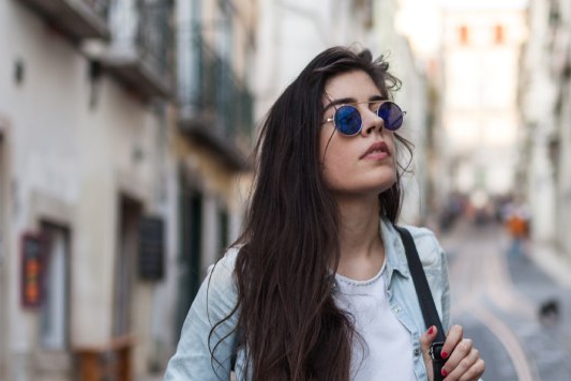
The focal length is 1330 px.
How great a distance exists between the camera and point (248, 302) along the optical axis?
2463mm

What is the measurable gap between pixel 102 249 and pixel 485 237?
138 ft

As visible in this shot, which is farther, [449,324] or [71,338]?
[71,338]

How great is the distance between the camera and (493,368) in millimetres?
13871

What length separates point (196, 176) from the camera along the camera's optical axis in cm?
2053

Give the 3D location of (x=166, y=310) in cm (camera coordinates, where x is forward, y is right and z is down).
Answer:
(1844, -165, 167)

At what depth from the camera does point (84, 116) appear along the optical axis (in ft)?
48.1

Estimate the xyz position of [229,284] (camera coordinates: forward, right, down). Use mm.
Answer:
(2533, -106, 179)

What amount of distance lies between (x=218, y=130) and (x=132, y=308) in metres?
4.39

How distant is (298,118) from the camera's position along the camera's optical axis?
256 centimetres

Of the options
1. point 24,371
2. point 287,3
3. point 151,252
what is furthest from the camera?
point 287,3

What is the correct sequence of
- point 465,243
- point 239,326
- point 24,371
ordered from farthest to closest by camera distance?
point 465,243, point 24,371, point 239,326

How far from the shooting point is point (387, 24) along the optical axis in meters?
59.4

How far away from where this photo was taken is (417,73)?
65.4 meters

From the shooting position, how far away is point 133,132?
1672cm

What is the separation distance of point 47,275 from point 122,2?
11.3 ft

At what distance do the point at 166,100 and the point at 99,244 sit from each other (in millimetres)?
3133

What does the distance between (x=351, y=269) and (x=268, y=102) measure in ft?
89.4

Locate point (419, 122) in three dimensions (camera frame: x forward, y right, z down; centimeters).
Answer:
(6389, 646, -328)

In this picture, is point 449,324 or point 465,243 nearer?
point 449,324

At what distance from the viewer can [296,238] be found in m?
2.47

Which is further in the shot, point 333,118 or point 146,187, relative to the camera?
point 146,187

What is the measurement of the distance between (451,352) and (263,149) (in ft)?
1.79
